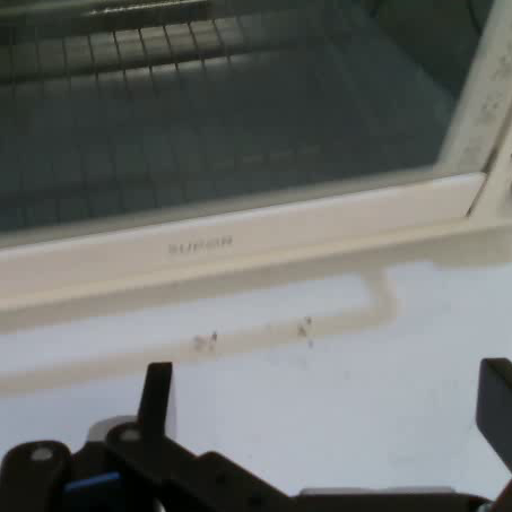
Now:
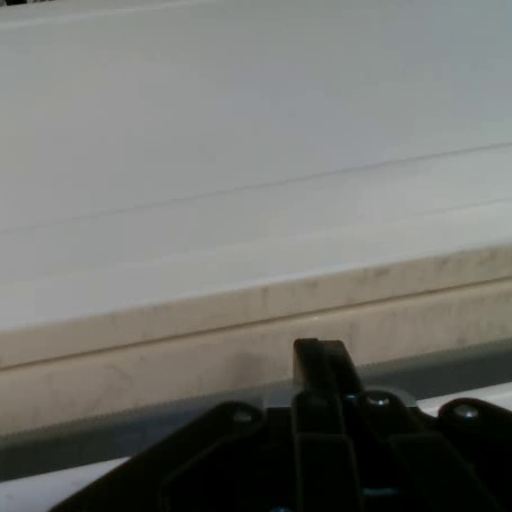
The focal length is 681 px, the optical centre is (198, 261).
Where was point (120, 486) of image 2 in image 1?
on the gripper
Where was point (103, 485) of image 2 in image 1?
on the gripper
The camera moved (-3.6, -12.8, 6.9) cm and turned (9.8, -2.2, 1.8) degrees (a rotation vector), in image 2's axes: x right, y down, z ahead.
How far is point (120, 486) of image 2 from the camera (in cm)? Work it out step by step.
In image 1: it moves with the camera, so can't triangulate
Estimated depth: about 10.9 cm
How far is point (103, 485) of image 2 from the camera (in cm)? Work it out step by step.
In image 1: it moves with the camera, so can't triangulate
Estimated depth: about 11.0 cm
